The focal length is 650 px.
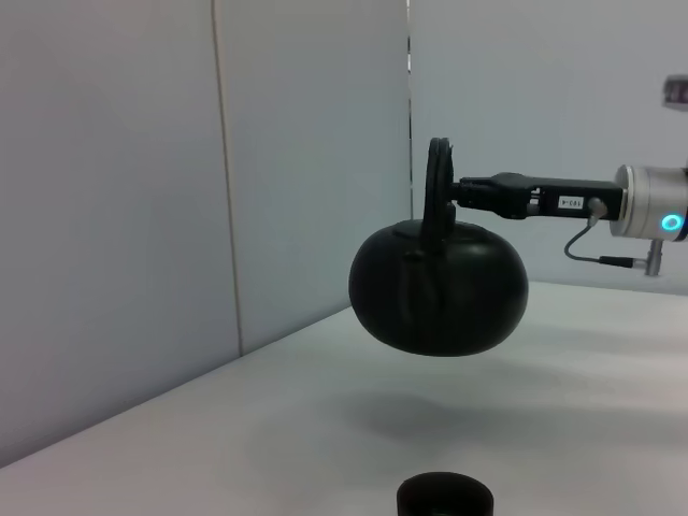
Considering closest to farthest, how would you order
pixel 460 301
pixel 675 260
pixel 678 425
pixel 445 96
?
pixel 460 301 < pixel 678 425 < pixel 675 260 < pixel 445 96

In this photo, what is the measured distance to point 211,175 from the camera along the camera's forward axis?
0.63 metres

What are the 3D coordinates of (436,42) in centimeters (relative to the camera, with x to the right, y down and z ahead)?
(14.1, -30.7, 92.7)

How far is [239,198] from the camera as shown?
26.19 inches

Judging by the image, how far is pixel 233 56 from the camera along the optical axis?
0.64 metres

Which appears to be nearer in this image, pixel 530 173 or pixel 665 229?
pixel 665 229

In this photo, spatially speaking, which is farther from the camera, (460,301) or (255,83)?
(255,83)

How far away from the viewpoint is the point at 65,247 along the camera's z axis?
0.51 metres

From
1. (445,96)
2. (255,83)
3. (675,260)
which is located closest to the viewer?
(255,83)

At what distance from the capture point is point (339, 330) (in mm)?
752

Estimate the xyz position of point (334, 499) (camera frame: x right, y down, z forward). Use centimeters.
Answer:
(-0.1, 14.9, 41.1)

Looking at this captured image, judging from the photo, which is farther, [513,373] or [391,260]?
[513,373]

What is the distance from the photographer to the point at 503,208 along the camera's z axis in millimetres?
484

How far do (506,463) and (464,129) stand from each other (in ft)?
1.95

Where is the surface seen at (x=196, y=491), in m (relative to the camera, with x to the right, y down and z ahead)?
(-0.091, 0.150, 0.428)

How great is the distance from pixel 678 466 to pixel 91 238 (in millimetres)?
454

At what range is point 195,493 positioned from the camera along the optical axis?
42.5 cm

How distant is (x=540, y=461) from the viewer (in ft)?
1.45

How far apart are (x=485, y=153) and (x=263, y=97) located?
37.4cm

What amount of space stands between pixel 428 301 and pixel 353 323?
13.85 inches

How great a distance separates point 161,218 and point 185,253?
43mm

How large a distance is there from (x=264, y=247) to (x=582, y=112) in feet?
1.49

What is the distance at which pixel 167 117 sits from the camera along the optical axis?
0.58 meters
